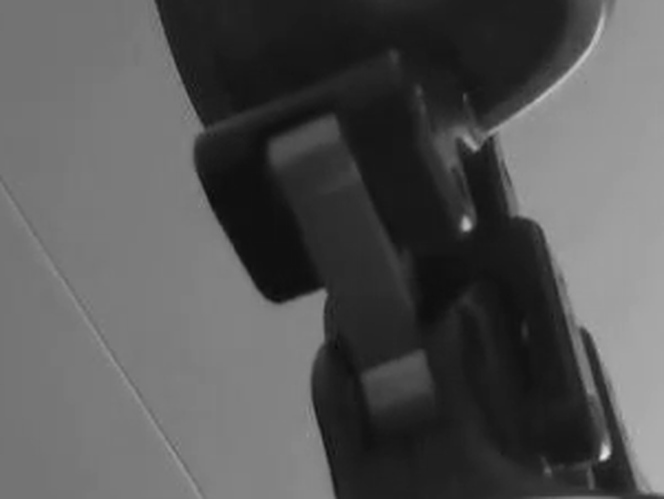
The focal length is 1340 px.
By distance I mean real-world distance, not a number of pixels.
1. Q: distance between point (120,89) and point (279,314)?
roughly 0.28 m
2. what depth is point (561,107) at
roughly 1.35 m
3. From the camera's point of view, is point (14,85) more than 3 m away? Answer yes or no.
no
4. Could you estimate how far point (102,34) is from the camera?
roughly 1.31 m
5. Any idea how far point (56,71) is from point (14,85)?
roughly 0.04 m
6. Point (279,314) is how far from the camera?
roughly 1.39 m
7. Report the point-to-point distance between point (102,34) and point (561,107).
roughly 0.46 m
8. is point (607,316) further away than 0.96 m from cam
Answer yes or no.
yes
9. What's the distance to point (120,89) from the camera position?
roughly 1.33 m
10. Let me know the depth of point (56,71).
roughly 1.32 m
